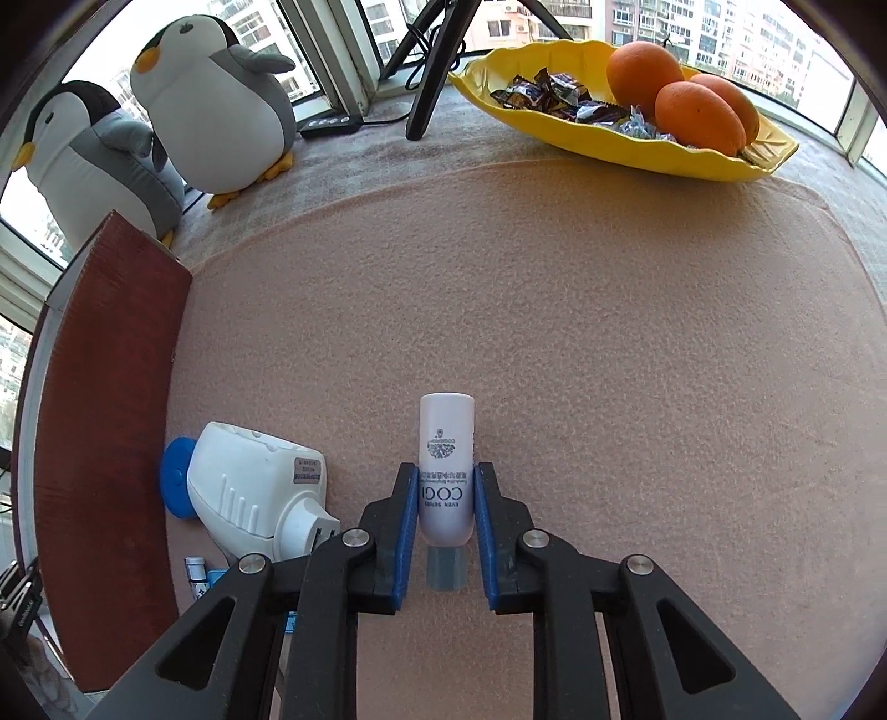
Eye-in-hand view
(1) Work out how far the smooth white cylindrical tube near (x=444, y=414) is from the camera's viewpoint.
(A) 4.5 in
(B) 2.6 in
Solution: (A)
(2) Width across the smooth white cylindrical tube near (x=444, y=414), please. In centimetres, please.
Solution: 1.8 cm
